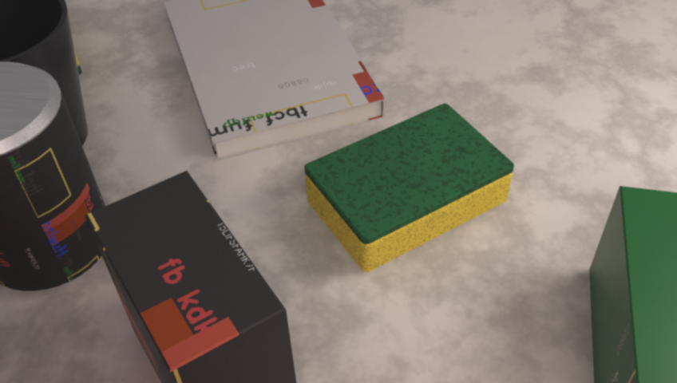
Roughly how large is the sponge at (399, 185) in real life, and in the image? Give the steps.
Actual span ≈ 11.0 cm
Endpoints: (325, 224), (488, 140)
Span in the image = √((488 - 325)² + (224 - 140)²) = 183 px
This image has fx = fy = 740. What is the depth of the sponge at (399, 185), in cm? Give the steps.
Distance from the camera = focal length · actual span / span in the image = 740 · 11.0 / 183 = 44.5 cm
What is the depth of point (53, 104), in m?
0.361
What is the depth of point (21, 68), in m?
0.378
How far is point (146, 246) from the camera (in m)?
0.312
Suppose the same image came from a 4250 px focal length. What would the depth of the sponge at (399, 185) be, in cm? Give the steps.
Distance from the camera = focal length · actual span / span in the image = 4250 · 11.0 / 183 = 255.5 cm
